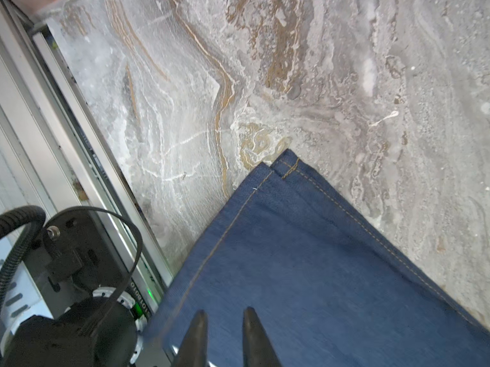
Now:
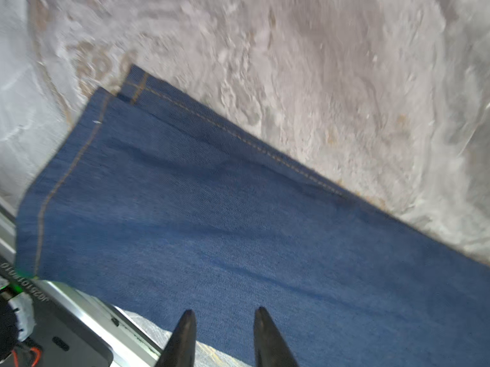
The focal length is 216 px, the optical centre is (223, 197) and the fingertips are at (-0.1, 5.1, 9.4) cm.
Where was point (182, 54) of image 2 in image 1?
[327, 149]
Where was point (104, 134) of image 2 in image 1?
[257, 198]
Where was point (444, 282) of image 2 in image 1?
out of view
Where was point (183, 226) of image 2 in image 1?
[318, 299]
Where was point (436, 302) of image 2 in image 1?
out of view
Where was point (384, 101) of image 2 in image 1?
out of view
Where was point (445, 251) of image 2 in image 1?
out of view
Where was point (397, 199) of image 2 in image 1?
out of view
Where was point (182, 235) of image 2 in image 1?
[310, 309]
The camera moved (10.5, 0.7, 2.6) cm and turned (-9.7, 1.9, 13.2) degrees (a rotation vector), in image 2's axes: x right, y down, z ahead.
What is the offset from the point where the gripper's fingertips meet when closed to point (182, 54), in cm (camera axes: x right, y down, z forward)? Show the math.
Match in image 1: (327, 149)
Lens distortion: small
Without the rotation = (327, 149) rotated by (9.7, -1.9, -13.2) degrees = (306, 87)
Parallax in x = 306 - 182 = 124 px
Pixels from centre = 306 - 223 = 83 px
Depth = (focal length × move right - pixels from centre × move ahead) / parallax = (216 × 10.5 - 83 × 2.6) / 124 = (2268 - 215.8) / 124 = 2052.2 / 124 = 16.5 cm
Right of the camera ≈ -3.2 cm
Down from the camera ≈ -10.3 cm
From the fingertips = (right, down, depth) - fingertips = (-3.2, -10.3, 16.5) - (-0.1, 5.1, 9.4) = (-3.1, -15.4, 7.1) cm
If I closed now, would that point be between the fingertips? no
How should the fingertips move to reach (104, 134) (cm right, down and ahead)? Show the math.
Match in image 1: (257, 198)
Lens distortion: small
Without the rotation = (257, 198) rotated by (9.7, -1.9, -13.2) degrees = (245, 154)
Parallax in x = 245 - 104 = 141 px
Pixels from centre = 245 - 223 = 22 px
Depth = (focal length × move right - pixels from centre × move ahead) / parallax = (216 × 10.5 - 22 × 2.6) / 141 = (2268 - 57.2) / 141 = 2210.8 / 141 = 15.7 cm
Right of the camera ≈ -8.7 cm
Down from the camera ≈ -4.4 cm
From the fingertips = (right, down, depth) - fingertips = (-8.7, -4.4, 15.7) - (-0.1, 5.1, 9.4) = (-8.6, -9.5, 6.3) cm
If I closed now, would that point be between the fingertips? no
